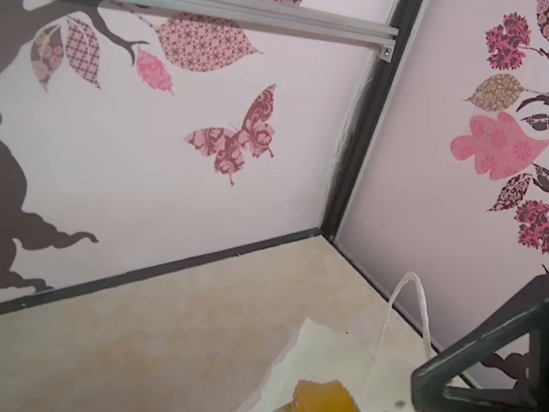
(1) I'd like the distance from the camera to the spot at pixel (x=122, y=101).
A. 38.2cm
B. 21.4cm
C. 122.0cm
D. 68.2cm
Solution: D
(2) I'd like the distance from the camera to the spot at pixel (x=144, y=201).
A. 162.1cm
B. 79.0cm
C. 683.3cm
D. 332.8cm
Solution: B
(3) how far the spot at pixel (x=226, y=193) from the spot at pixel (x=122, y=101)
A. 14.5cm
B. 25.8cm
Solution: B
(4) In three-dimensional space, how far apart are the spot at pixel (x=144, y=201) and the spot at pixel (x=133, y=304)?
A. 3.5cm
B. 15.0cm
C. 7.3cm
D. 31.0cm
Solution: B
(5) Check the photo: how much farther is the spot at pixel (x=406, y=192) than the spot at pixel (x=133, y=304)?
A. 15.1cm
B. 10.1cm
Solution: A
